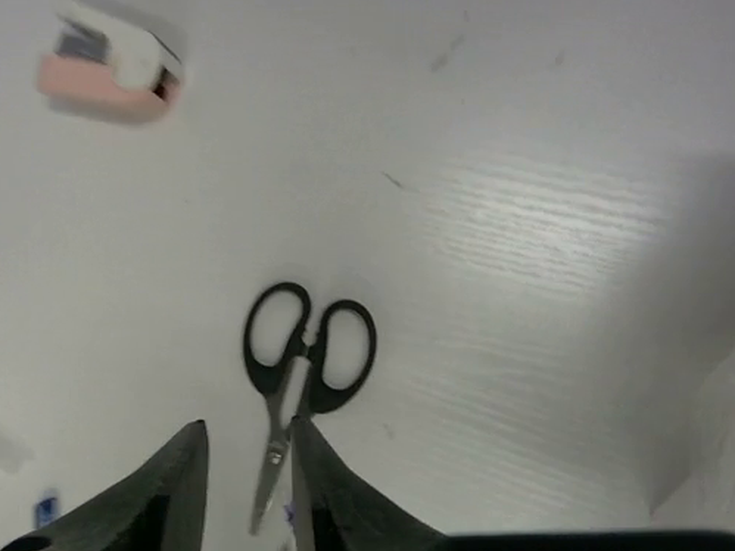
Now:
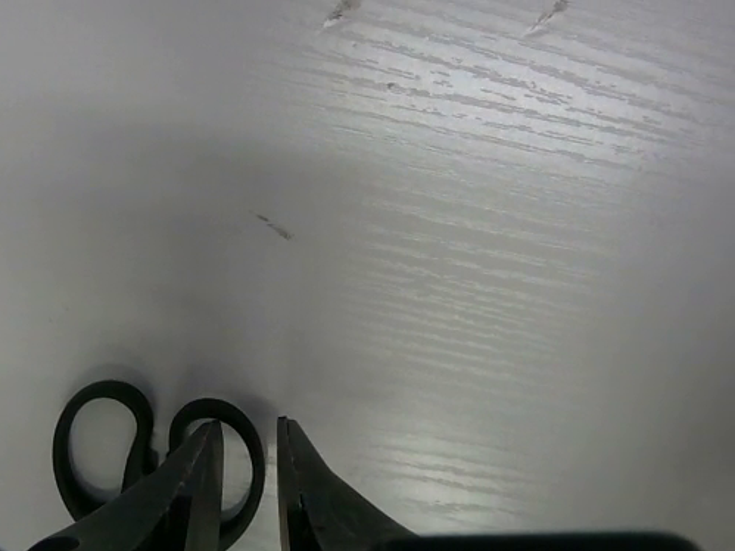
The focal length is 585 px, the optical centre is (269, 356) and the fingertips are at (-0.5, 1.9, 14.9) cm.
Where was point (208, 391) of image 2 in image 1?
[346, 293]
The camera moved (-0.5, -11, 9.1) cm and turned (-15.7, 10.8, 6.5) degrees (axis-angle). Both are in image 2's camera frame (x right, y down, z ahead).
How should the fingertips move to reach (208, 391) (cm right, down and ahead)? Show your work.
Same point in image 1: (346, 293)
Lens distortion: small
With the camera's turn undone = (346, 293) rotated by (15.7, -10.8, -6.5) degrees = (219, 120)
Shift in y = 120 - 391 = -271 px
Pixels from centre = 120 - 356 = -236 px
Depth = (focal length · move down - pixels from centre · move ahead) / shift = (585 · (-11) - (-236) · 9.1) / (-271) = (-6435 - (-2147.6)) / (-271) = -4287.4 / (-271) = 15.8 cm
Right of the camera = (x - centre x) · depth / focal length = (208 - 269) · 15.8 / 585 = -1.6 cm
Down from the camera = (y - centre y) · depth / focal length = (391 - 356) · 15.8 / 585 = 0.9 cm
Offset = (right, down, depth) - fingertips = (-1.6, 0.9, 15.8) - (-0.5, 1.9, 14.9) = (-1.1, -1.0, 0.9) cm
Is that point where the fingertips would close? maybe
